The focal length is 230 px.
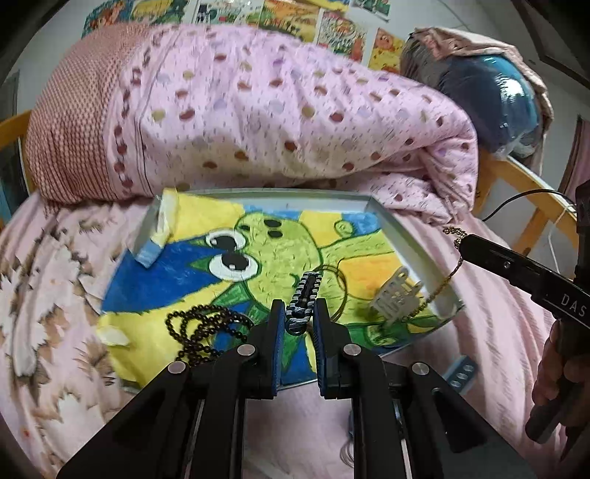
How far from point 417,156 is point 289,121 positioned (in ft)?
0.977

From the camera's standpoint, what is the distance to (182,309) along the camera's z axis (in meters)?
0.187

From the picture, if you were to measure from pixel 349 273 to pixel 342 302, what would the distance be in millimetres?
48

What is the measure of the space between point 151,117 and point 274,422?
335 mm

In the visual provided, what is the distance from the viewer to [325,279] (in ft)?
0.833

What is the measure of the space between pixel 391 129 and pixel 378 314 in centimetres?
25.4

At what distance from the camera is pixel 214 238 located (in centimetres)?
26.8

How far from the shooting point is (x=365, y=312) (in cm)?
22.7

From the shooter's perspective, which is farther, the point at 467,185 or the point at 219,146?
the point at 467,185

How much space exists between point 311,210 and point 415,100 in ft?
0.836

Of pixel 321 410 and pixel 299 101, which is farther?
pixel 299 101

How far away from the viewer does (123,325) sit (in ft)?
0.422

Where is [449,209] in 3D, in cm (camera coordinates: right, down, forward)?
(31.5, -7.9, 38.5)

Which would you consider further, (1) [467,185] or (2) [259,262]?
(1) [467,185]

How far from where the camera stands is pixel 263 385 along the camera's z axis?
2.63 inches

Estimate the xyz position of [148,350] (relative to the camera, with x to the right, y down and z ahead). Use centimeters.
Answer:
(-11.9, 8.2, 13.9)

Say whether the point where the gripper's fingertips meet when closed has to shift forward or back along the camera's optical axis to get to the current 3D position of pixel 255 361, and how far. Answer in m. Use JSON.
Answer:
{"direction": "back", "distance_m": 0.055}

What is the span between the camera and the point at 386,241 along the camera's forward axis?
0.335 m

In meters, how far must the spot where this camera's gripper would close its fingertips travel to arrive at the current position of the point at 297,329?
0.017

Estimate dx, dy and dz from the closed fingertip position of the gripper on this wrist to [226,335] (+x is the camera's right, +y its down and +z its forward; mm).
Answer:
(-59, 40, 48)

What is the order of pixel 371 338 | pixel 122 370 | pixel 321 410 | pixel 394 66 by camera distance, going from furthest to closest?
pixel 394 66
pixel 371 338
pixel 321 410
pixel 122 370

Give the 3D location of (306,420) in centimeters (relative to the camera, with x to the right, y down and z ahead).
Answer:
(0.8, 13.1, 13.5)

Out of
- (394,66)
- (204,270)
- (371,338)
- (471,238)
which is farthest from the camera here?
(394,66)

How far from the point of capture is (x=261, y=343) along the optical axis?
8.6 cm

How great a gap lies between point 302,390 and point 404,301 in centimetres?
12.2

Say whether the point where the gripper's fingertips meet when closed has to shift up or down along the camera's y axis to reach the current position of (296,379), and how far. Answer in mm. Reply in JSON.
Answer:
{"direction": "down", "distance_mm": 71}

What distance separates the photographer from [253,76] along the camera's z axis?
23.2 centimetres
